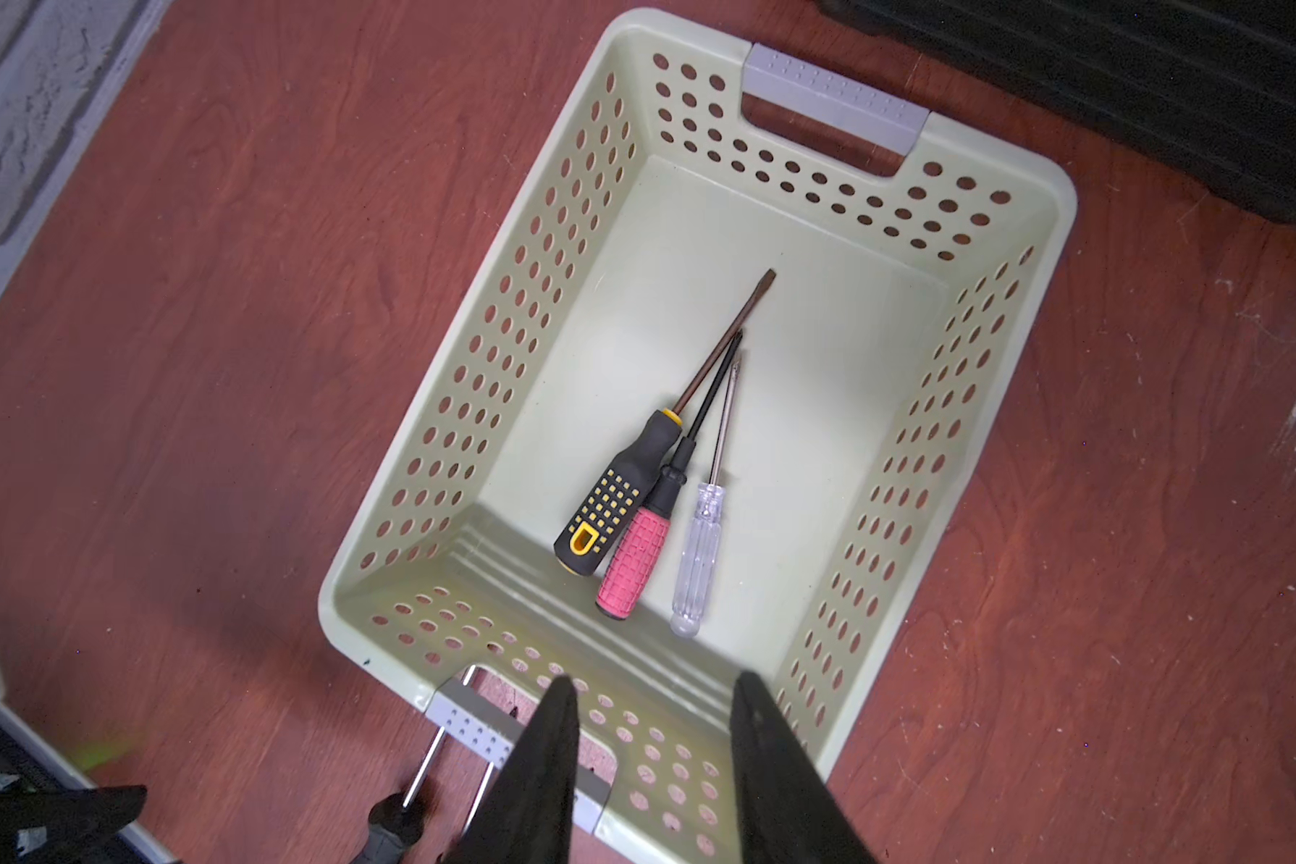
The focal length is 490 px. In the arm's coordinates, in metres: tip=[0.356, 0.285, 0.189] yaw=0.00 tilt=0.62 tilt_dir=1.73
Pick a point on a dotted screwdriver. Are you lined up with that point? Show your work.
Dotted screwdriver: pixel (612, 503)
Spot straight below the gripper: (699, 580)
Error right in the image ≈ -0.045 m
Error up in the image ≈ 0.036 m
Image right, in the arm's axes = (cos(yaw), sin(yaw)) = (cos(0.00), sin(0.00)) = (1.000, 0.000)
Image up, in the arm's axes = (-sin(yaw), cos(yaw)) = (0.000, 1.000)
Move = error right · image right + error up · image up = -0.045 · (1.000, 0.000) + 0.036 · (0.000, 1.000) = (-0.045, 0.036) m
New position = tip + move = (0.356, 0.285) + (-0.045, 0.036) = (0.311, 0.321) m
Length of the move = √((-0.045)² + 0.036²) = 0.058 m
Lined up (within 0.02 m)? 0.058 ≥ 0.02, so no
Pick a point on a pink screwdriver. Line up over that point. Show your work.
Pink screwdriver: pixel (638, 558)
Spot straight below the gripper: (699, 580)
Error right in the image ≈ -0.032 m
Error up in the image ≈ 0.010 m
Image right, in the arm's axes = (cos(yaw), sin(yaw)) = (cos(0.00), sin(0.00)) = (1.000, 0.000)
Image up, in the arm's axes = (-sin(yaw), cos(yaw)) = (0.000, 1.000)
Move = error right · image right + error up · image up = -0.032 · (1.000, 0.000) + 0.010 · (0.000, 1.000) = (-0.032, 0.010) m
New position = tip + move = (0.356, 0.285) + (-0.032, 0.010) = (0.324, 0.295) m
Length of the move = √((-0.032)² + 0.010²) = 0.034 m
Lined up already (within 0.02 m)? 0.034 ≥ 0.02, so no
